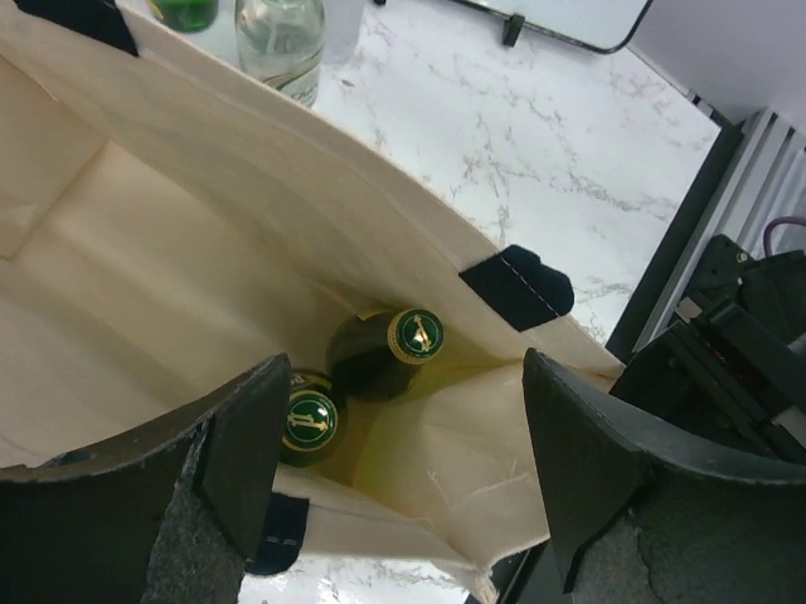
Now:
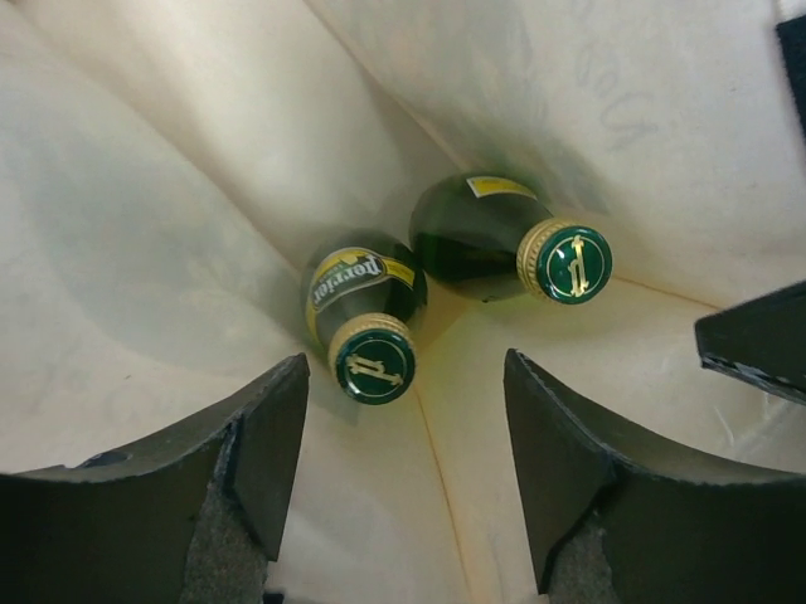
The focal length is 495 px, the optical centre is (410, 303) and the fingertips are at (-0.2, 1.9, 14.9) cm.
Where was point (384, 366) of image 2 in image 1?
[313, 417]
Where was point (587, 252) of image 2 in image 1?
[425, 323]
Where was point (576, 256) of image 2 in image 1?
[418, 326]
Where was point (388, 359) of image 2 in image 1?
[315, 412]
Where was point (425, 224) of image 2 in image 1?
[335, 353]
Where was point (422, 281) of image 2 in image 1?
[340, 393]
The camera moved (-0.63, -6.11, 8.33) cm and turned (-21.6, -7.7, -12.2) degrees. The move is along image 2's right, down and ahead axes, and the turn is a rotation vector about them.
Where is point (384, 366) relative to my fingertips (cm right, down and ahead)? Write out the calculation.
In image 1: (313, 417)
Lens distortion: small
Corrected for the turn = (313, 417) rotated by (21.6, 7.7, 12.2) degrees = (380, 213)
Parallax in y = 213 - 366 = -153 px
Pixels from centre = 213 - 303 = -90 px
Depth = (focal length × move down - pixels from centre × move ahead) / parallax = (495 × (-6.11) - (-90) × 8.33) / (-153) = (-3024.45 - (-749.7)) / (-153) = -2274.75 / (-153) = 14.9 cm
Right of the camera = (x - centre x) × depth / focal length = (384 - 410) × 14.9 / 495 = -0.8 cm
Down from the camera = (y - centre y) × depth / focal length = (366 - 303) × 14.9 / 495 = 1.9 cm
From the fingertips = (right, down, depth) - fingertips = (-0.8, 1.9, 14.9) - (-0.2, 1.9, 14.9) = (-0.6, 0.0, 0.0) cm
If I closed now, would that point be between the fingertips? yes
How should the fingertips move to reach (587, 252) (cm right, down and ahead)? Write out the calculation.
In image 1: (425, 323)
Lens distortion: small
Corrected for the turn = (425, 323) rotated by (21.6, 7.7, 12.2) degrees = (511, 141)
Parallax in y = 141 - 252 = -111 px
Pixels from centre = 141 - 303 = -162 px
Depth = (focal length × move down - pixels from centre × move ahead) / parallax = (495 × (-6.11) - (-162) × 8.33) / (-111) = (-3024.45 - (-1349.46)) / (-111) = -1674.99 / (-111) = 15.1 cm
Right of the camera = (x - centre x) × depth / focal length = (587 - 410) × 15.1 / 495 = 5.4 cm
Down from the camera = (y - centre y) × depth / focal length = (252 - 303) × 15.1 / 495 = -1.6 cm
From the fingertips = (right, down, depth) - fingertips = (5.4, -1.6, 15.1) - (-0.2, 1.9, 14.9) = (5.6, -3.5, 0.2) cm
If I closed now, would that point be between the fingertips? no
